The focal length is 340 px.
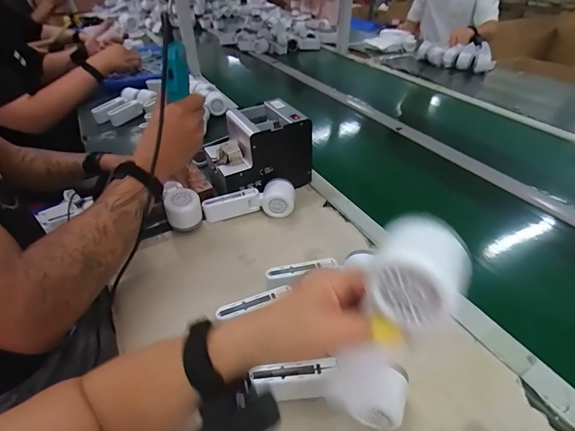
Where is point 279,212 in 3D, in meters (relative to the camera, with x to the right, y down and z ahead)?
(-0.014, -0.006, 0.619)

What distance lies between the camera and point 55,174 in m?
0.63

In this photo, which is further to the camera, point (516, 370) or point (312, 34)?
point (312, 34)

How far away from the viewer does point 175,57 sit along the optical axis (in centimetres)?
48.0

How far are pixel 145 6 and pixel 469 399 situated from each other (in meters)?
2.09

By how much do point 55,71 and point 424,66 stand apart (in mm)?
1317

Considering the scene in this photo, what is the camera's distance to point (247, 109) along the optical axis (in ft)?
2.23

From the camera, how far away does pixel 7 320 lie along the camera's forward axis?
33.5 centimetres

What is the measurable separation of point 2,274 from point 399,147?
56.76 inches

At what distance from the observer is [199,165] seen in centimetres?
76.2

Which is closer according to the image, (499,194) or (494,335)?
(494,335)

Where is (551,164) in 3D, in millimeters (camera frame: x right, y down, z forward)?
(685, -133, 874)

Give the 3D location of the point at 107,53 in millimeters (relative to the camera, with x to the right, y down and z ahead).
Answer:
(-547, -494, 1036)

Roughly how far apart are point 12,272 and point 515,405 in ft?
1.79

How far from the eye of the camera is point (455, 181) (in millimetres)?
1427

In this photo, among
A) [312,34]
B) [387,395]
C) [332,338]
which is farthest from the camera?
[312,34]

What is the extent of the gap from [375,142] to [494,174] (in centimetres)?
83.0

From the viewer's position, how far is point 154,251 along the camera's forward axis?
570 mm

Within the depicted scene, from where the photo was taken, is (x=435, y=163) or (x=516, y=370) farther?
(x=435, y=163)

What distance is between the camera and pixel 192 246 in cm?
57.3

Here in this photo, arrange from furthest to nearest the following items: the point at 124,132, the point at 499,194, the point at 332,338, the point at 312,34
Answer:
the point at 312,34 → the point at 499,194 → the point at 124,132 → the point at 332,338

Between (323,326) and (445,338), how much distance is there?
0.26m

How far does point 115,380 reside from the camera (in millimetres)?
296
